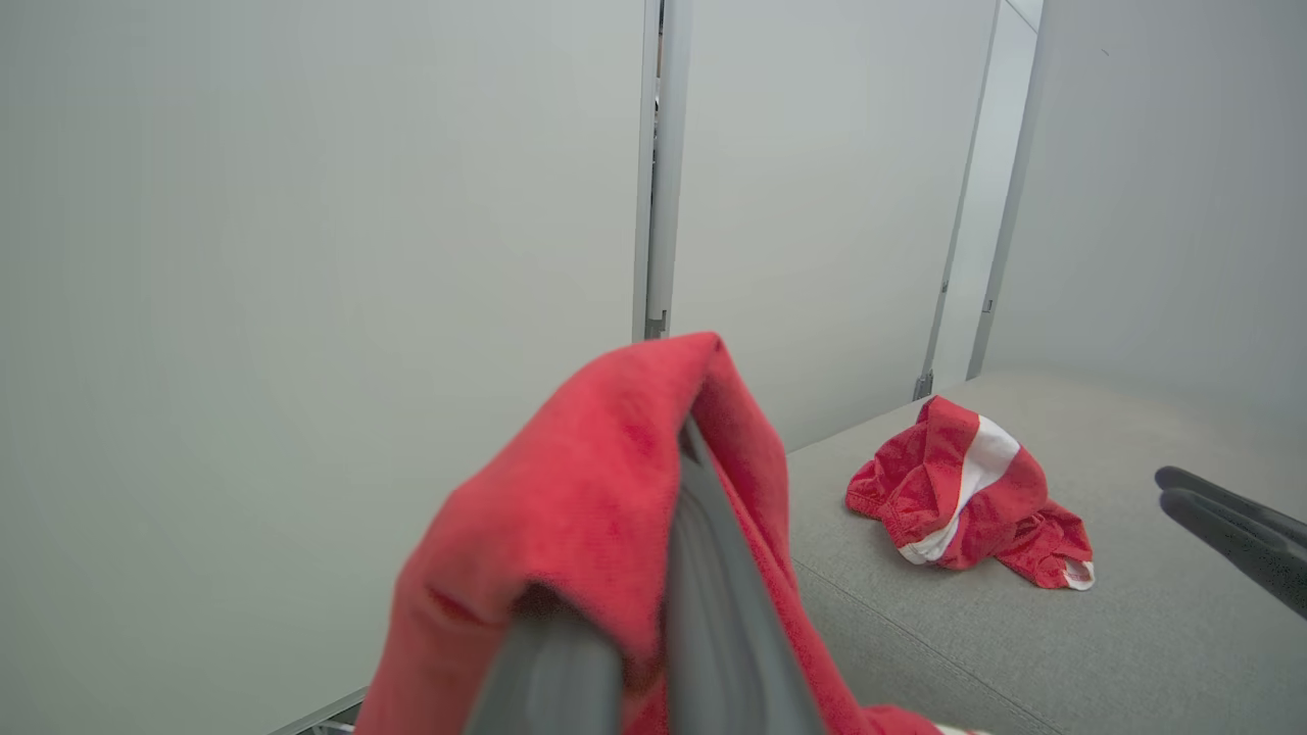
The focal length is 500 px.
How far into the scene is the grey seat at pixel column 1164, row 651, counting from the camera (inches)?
13.9 in
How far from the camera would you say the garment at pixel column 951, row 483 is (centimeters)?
44.6 cm
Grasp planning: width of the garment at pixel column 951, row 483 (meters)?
0.123 m
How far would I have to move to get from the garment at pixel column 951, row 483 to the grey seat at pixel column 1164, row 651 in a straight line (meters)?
0.185 m
